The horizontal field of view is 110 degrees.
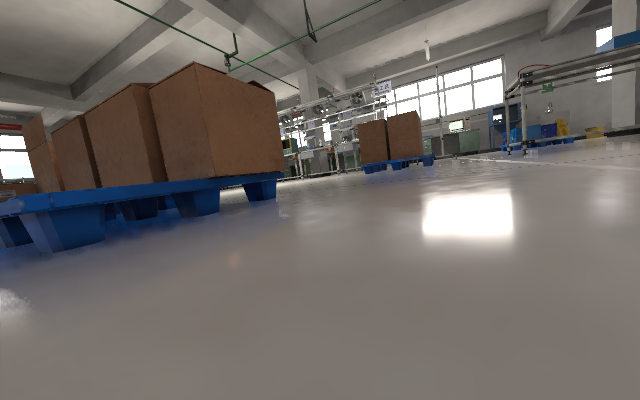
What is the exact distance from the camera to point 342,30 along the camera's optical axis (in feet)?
18.830

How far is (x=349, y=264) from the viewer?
9.11 inches

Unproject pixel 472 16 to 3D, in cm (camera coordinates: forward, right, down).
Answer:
(598.6, 400.8, -482.3)

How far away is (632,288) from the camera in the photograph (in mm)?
137

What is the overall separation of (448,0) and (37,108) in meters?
12.505

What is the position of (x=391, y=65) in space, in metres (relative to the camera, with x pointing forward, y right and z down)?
(8.057, 2.529, -4.758)

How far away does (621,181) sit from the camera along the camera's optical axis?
0.430 m

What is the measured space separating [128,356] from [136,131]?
107.2cm

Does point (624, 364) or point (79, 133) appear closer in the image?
point (624, 364)

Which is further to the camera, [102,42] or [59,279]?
[102,42]

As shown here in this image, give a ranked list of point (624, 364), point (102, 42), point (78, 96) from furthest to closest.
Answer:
point (78, 96), point (102, 42), point (624, 364)

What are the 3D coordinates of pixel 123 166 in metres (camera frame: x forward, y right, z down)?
(1.019, -0.879, -0.150)

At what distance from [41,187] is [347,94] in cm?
496.4

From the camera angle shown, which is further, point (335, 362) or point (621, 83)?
point (621, 83)

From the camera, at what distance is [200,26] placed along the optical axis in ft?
16.154

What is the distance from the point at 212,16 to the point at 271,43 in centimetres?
132.1

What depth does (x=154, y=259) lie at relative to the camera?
356mm

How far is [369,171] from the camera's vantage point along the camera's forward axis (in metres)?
3.139

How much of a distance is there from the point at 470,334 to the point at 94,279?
420 millimetres

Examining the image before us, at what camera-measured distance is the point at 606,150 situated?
1235 millimetres

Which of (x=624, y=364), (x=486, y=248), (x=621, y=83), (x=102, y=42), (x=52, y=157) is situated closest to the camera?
(x=624, y=364)

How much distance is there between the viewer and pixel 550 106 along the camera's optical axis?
267.49 inches

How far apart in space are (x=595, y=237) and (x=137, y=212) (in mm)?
1422
